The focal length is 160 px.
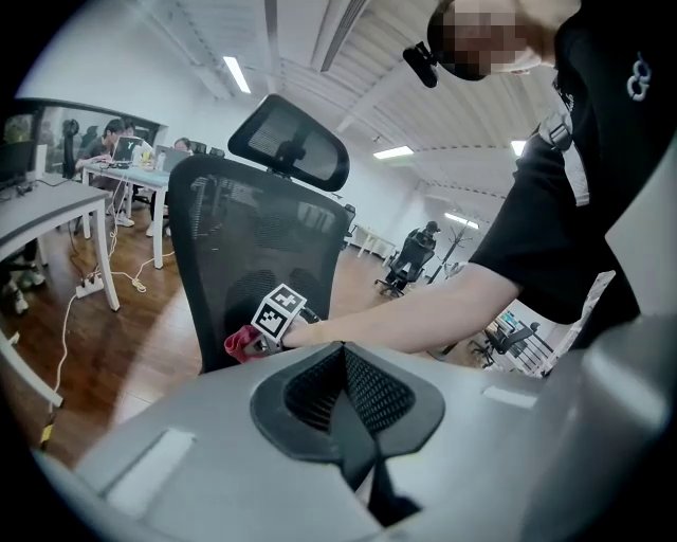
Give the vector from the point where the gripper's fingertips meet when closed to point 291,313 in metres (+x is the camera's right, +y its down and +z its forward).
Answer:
(-0.097, 0.031, 0.165)

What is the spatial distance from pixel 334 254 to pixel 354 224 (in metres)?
3.775

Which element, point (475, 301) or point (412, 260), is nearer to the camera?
point (475, 301)

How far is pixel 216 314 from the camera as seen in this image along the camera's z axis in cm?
27.7

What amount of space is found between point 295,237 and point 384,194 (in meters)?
4.297

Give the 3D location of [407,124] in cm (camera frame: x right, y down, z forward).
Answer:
(117.0, -250.4, 213.1)

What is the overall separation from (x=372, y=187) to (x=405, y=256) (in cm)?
242.5

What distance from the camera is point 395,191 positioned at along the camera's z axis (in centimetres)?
406.0

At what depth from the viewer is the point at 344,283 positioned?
240.8 centimetres

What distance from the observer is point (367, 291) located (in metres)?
2.503

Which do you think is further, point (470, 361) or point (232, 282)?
point (470, 361)

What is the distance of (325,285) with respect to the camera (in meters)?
0.526

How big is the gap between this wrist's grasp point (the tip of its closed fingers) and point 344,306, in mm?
1794

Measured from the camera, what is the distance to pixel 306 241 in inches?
17.01

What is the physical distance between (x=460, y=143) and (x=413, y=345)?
10.639 ft

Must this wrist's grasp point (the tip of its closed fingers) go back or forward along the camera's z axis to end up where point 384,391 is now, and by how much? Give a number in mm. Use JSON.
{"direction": "back", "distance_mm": 43}

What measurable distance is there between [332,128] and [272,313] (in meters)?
4.275

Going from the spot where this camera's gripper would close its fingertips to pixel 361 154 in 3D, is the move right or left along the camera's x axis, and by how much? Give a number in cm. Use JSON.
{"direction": "right", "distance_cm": 48.8}

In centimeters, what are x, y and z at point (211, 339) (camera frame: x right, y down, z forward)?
(-27.8, 15.5, 27.1)

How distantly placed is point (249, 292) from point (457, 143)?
3370mm

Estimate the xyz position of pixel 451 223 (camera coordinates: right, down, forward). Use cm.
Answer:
(317.4, -124.8, 401.2)

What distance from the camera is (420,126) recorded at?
6.640 feet

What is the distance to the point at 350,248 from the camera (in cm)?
446.7

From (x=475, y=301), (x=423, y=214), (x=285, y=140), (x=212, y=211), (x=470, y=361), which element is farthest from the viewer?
(x=423, y=214)

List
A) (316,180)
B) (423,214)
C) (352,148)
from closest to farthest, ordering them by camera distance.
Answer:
1. (316,180)
2. (352,148)
3. (423,214)

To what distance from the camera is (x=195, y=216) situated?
21.4 centimetres

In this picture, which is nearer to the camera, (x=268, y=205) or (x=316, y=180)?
(x=268, y=205)
